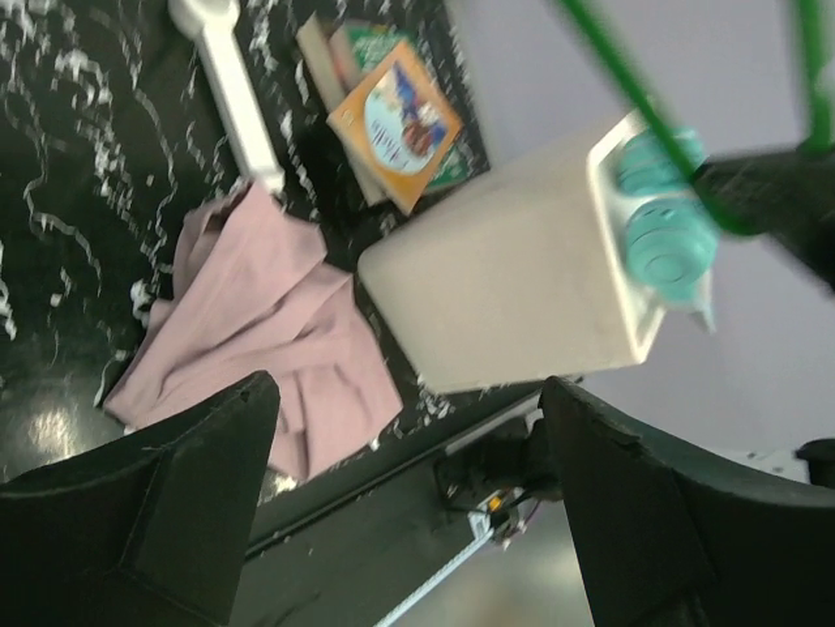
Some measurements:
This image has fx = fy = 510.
Operator: How far apart are the jaw tips and the pink cloth located at (258,303)? [centimeters]
Robot: 28.6
